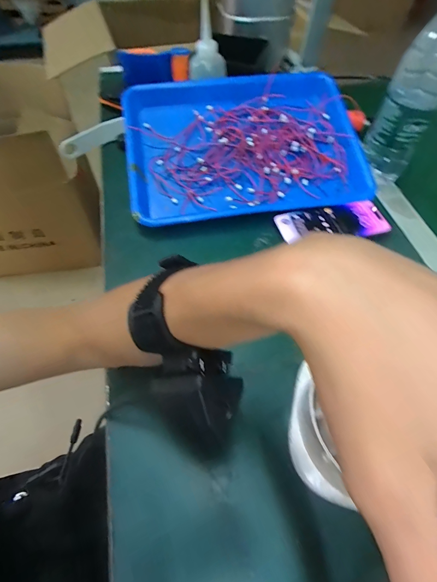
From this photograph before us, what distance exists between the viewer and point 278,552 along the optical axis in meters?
0.304

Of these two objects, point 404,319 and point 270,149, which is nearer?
point 404,319

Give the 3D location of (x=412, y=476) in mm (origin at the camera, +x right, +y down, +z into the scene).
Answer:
(55, 53, 94)

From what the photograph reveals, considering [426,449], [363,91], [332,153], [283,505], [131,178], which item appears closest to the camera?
[426,449]

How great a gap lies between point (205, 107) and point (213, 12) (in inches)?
18.91

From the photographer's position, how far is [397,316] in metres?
0.100

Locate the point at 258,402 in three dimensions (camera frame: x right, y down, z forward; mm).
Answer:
(38, 106, 315)

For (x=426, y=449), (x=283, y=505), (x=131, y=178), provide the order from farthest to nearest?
(x=131, y=178) > (x=283, y=505) > (x=426, y=449)

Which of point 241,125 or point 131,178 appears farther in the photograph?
point 241,125

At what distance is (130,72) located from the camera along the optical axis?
693 mm

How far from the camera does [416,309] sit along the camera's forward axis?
9.9cm

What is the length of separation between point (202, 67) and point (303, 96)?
169mm

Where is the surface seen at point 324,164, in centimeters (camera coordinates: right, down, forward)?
(15.6, -18.7, 48.6)

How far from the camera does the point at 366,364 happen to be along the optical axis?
0.328 ft

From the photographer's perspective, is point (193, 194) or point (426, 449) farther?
point (193, 194)

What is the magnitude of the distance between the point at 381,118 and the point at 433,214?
2.605ft

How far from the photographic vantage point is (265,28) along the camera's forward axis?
0.622 metres

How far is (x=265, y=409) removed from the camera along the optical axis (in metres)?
0.311

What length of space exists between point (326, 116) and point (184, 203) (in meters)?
0.275

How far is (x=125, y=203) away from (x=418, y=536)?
45.9 centimetres

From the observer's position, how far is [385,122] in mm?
432

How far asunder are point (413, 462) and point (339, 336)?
0.131ft

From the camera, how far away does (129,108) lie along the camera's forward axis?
0.513 meters
